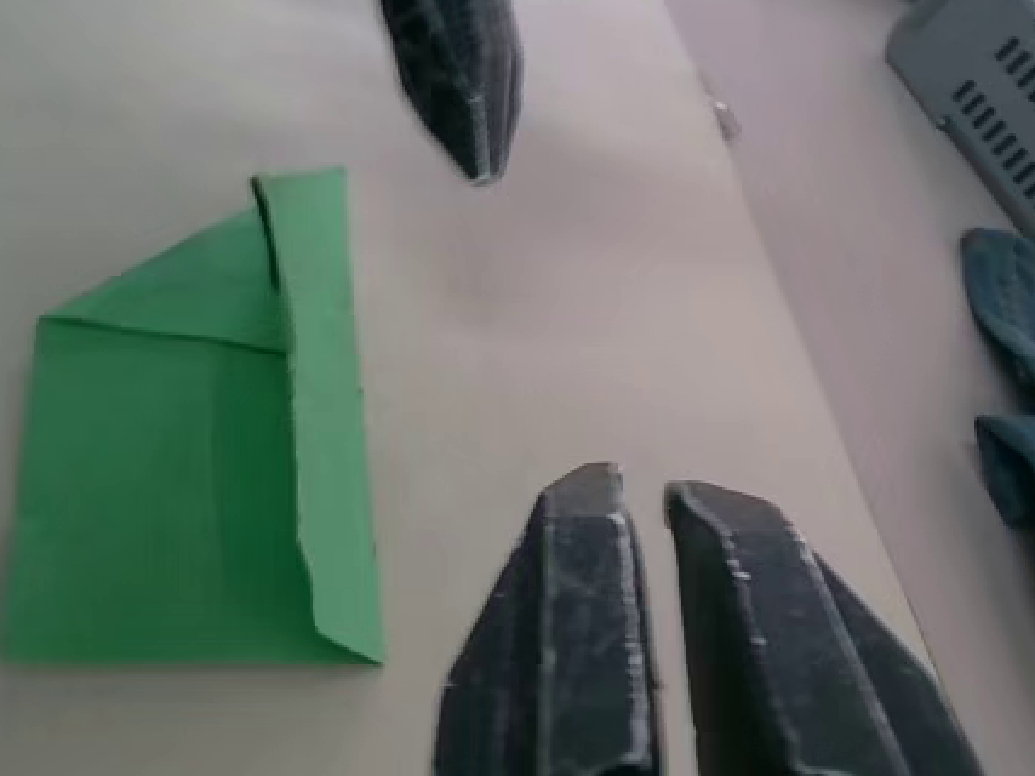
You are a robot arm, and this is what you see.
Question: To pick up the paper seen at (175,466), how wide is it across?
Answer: About 70 mm.

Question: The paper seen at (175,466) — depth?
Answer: About 195 mm.

